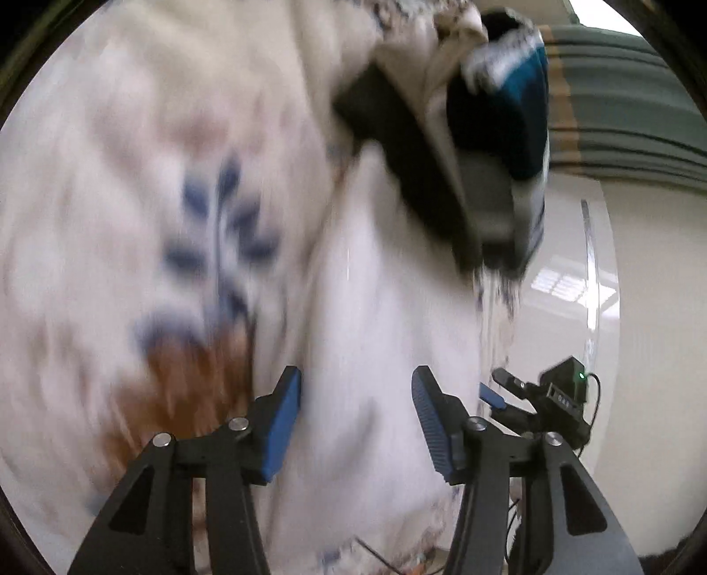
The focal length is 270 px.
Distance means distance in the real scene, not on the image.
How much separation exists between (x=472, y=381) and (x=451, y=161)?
0.950ft

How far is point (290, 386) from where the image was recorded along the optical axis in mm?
104

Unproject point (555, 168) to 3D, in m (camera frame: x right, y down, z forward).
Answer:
(1.065, -0.737, 1.033)

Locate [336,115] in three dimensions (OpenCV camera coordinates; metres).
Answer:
(-0.016, -0.136, 0.160)

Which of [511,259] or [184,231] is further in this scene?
[511,259]

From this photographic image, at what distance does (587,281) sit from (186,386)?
4.257ft

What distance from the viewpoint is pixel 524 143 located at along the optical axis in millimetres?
131

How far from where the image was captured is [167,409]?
98 millimetres

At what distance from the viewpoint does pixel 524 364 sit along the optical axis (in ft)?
2.949

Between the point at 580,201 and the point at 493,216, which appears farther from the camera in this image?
the point at 580,201

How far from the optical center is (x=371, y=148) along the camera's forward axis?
18.3 cm

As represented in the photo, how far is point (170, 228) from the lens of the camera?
0.095 m

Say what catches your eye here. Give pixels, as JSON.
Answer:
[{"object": "green striped curtain", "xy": [619, 89]}, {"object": "white ribbed garment", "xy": [389, 319]}]

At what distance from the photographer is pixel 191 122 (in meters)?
0.090

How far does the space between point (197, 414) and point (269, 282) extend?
0.266ft

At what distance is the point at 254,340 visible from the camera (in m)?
0.136

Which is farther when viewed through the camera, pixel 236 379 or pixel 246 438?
pixel 236 379

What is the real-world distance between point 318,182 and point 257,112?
60mm
